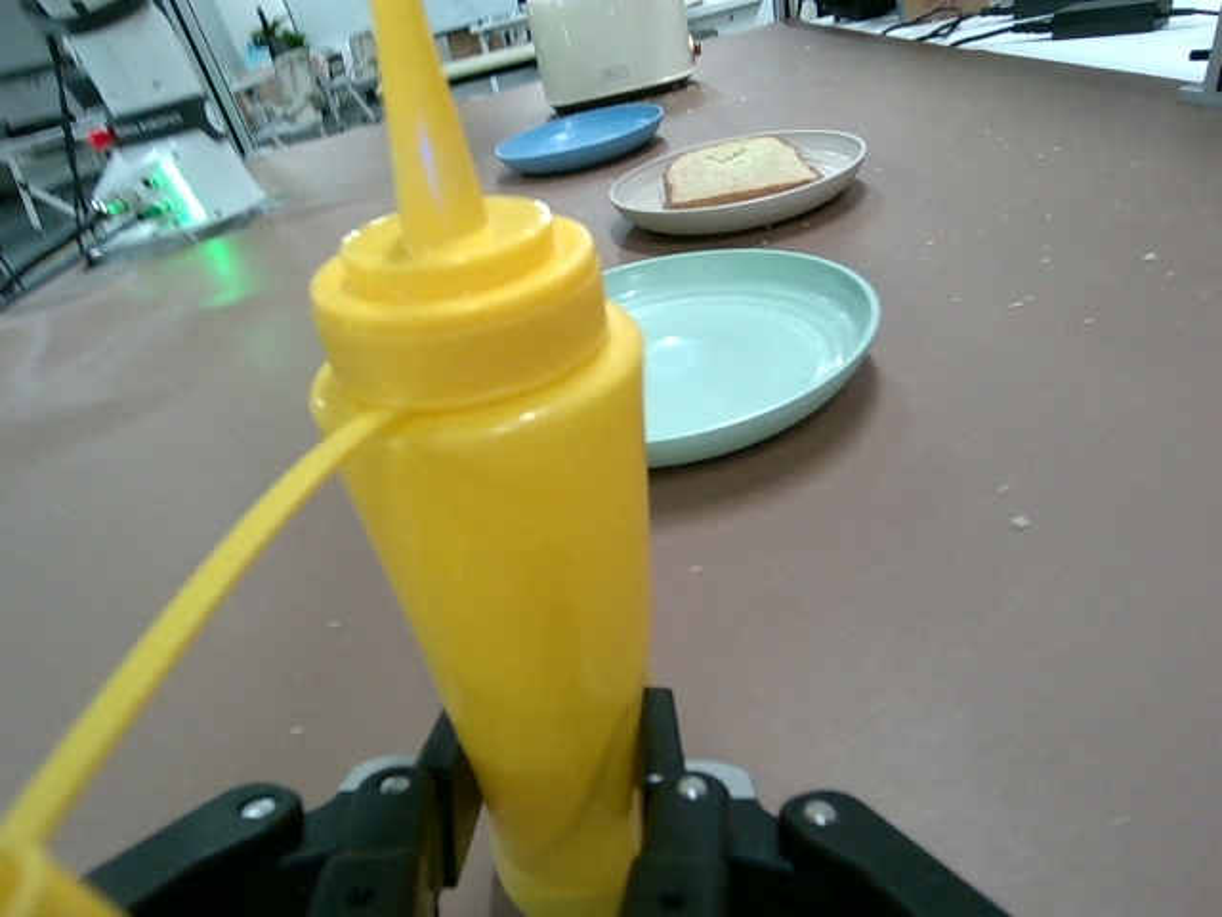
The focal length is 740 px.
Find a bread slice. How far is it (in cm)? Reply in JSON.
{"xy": [757, 167], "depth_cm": 57.4}
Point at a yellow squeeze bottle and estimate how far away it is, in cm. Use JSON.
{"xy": [464, 316], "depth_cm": 7.6}
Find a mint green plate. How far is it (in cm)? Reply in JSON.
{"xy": [757, 333], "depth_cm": 37.8}
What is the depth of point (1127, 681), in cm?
18.8
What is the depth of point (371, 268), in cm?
7.7
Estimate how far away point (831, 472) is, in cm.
28.3
